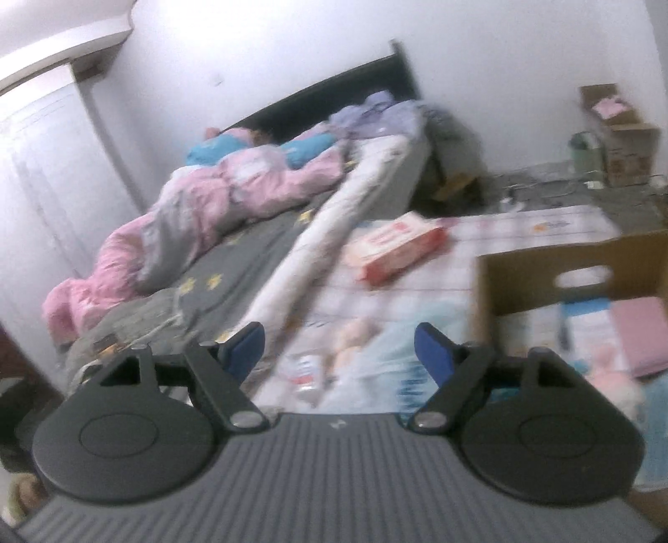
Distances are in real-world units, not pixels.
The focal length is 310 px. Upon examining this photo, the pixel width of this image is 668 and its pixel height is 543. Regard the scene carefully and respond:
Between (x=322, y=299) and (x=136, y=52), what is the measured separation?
368.1cm

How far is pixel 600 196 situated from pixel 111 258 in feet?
7.056

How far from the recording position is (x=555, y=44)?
105.0 centimetres

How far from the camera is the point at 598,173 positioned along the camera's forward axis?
43.15 inches

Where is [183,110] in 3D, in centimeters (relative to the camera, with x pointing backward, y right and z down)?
(-259.1, -155.9, -145.4)

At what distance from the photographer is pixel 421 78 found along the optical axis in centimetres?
156.6

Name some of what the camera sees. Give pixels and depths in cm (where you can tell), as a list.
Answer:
- pink quilt (217, 196): 114.9 cm
- box (526, 275): 31.9 cm
- bed (234, 250)

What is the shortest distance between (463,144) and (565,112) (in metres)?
0.685

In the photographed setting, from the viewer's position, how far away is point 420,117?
4.598ft

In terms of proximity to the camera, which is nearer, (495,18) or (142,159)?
(495,18)

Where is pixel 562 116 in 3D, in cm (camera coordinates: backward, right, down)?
(-127.2, 124.7, -77.8)

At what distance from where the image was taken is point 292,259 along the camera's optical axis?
26.21 inches

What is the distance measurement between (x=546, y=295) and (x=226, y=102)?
2.706 meters

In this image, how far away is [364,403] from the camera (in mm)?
255

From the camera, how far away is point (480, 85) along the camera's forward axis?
1.426 meters

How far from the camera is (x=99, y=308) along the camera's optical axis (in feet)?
2.728

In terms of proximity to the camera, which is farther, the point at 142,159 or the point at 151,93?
the point at 142,159

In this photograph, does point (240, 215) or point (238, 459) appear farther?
point (240, 215)
